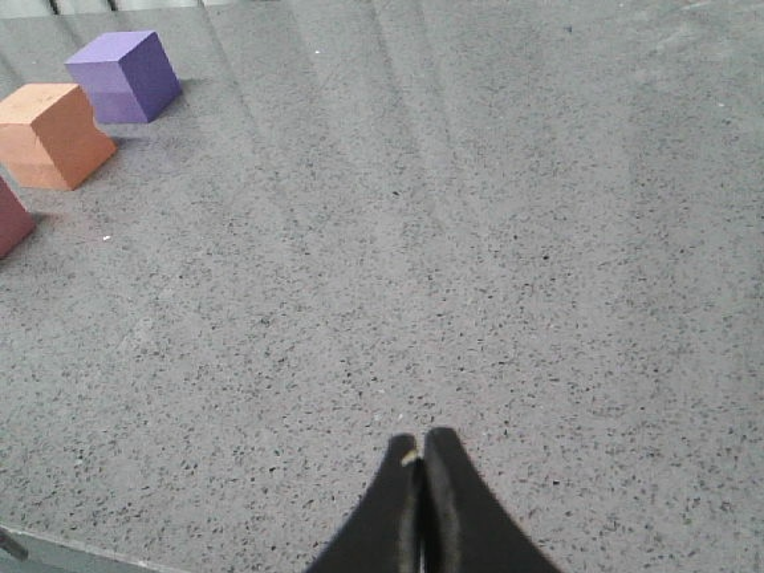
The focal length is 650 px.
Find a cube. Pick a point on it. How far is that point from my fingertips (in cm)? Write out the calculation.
Where the fingertips would meet: pixel (437, 482), depth ~ 11.7 cm
Cube: pixel (122, 69), depth ~ 56.6 cm
Ahead = object depth - fingertip depth = 56.6 - 11.7 = 44.9 cm
Right of the fingertips ~ -25.8 cm
Down from the fingertips ~ -23.2 cm
Distance = sqrt(ahead**2 + right**2 + down**2) = sqrt(44.9**2 + (-25.8)**2 + (-23.2)**2) = 56.7 cm
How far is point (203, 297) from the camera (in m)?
0.411
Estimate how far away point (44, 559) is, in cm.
31.6
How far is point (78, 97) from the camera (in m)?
0.526
